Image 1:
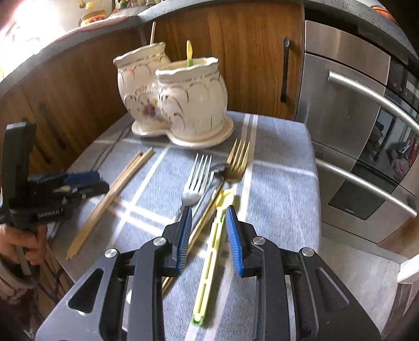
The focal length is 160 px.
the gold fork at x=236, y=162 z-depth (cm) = 20.3
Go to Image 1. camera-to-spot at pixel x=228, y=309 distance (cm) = 9.5
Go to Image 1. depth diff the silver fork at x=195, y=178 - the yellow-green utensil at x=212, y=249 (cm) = 5.9
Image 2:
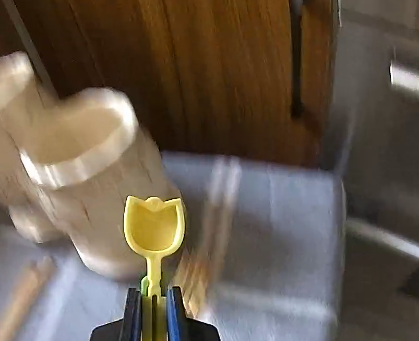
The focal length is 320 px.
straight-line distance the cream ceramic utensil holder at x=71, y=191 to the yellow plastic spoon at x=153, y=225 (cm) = 7.5
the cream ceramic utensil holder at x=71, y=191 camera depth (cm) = 17.5
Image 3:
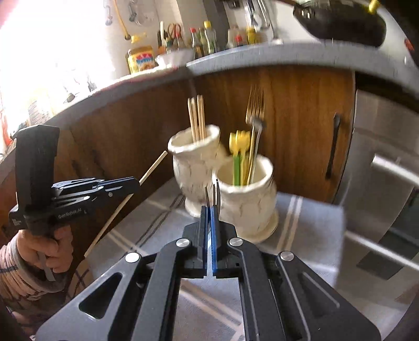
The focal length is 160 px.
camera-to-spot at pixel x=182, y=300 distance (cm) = 17.8
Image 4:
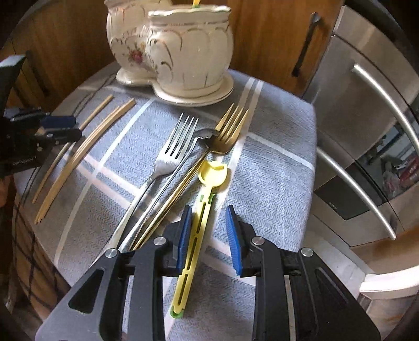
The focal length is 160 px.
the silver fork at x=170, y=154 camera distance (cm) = 15.2
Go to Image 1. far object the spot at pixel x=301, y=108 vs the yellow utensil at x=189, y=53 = spot at pixel x=301, y=108
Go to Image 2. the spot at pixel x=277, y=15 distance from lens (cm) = 28.5
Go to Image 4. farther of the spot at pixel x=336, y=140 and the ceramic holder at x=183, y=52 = spot at pixel x=336, y=140
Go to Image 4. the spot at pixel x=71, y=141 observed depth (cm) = 14.9
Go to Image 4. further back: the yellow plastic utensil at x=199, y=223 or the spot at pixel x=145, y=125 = spot at pixel x=145, y=125
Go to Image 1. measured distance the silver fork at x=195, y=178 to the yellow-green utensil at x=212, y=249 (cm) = 8.8
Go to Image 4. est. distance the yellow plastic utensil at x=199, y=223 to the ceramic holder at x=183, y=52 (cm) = 14.3
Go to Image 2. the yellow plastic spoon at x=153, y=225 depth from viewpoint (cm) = 12.8
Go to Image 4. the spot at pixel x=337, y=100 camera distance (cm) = 22.2
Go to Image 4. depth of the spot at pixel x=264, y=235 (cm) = 12.2
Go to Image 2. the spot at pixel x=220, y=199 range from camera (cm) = 28.9
